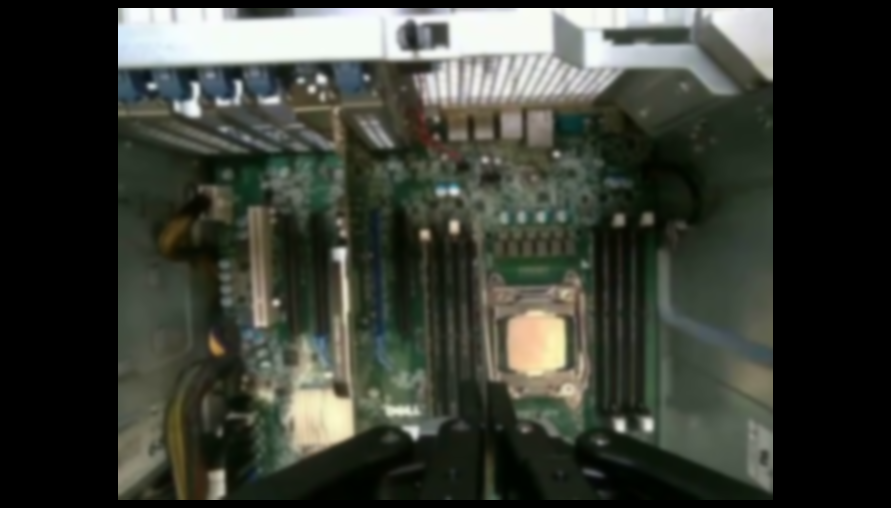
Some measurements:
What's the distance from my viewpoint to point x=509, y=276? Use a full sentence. From the viewpoint of this photo, point x=509, y=276 is 12.5 inches away.
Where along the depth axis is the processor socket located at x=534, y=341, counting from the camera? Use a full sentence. The distance between the camera and the processor socket located at x=534, y=341 comes out to 12.4 inches.
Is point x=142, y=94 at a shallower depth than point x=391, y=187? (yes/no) yes
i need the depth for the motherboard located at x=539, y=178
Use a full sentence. The z-distance from the camera to the motherboard located at x=539, y=178 is 12.4 inches.
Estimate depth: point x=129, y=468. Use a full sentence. The depth at point x=129, y=468 is 9.3 inches.
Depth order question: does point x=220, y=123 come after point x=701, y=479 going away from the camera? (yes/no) yes
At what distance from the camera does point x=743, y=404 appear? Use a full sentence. Measured from the camera, point x=743, y=404 is 8.9 inches away.
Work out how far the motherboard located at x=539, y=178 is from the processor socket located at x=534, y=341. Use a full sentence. The distance separating the motherboard located at x=539, y=178 and the processor socket located at x=534, y=341 is roughly 4.6 inches.
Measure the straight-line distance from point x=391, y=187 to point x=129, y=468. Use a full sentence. The distance from point x=391, y=187 to point x=129, y=468 is 9.0 inches.
